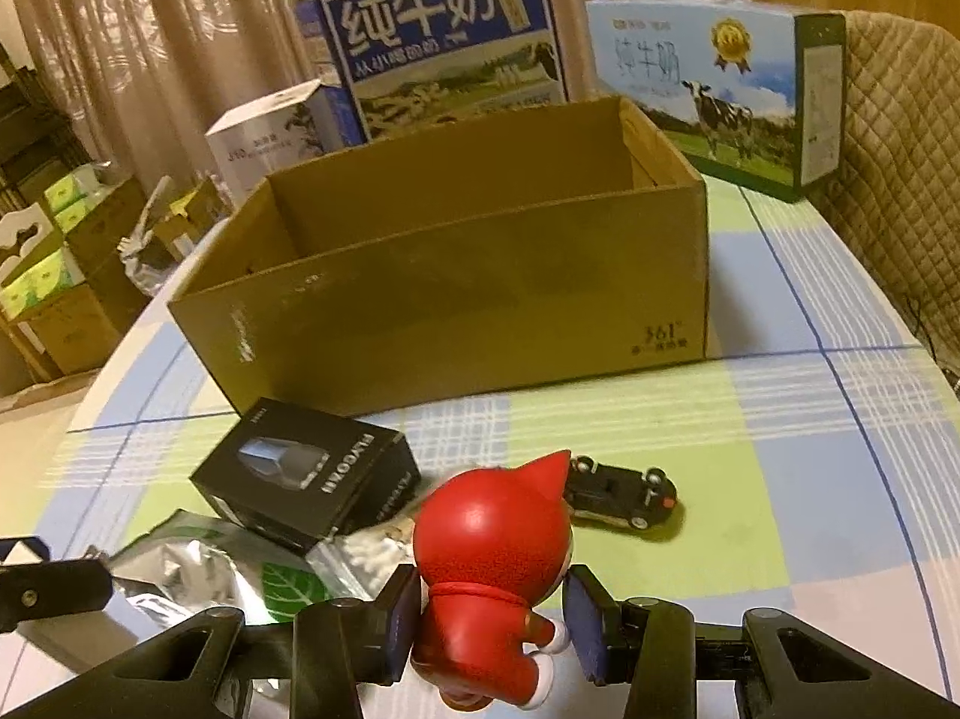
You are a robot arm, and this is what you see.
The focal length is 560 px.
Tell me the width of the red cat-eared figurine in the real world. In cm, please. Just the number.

3.3

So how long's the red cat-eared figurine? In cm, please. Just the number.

5.6

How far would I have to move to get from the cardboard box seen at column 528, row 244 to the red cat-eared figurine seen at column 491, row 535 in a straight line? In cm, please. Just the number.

20.9

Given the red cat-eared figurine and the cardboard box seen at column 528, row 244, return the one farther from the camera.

cardboard box

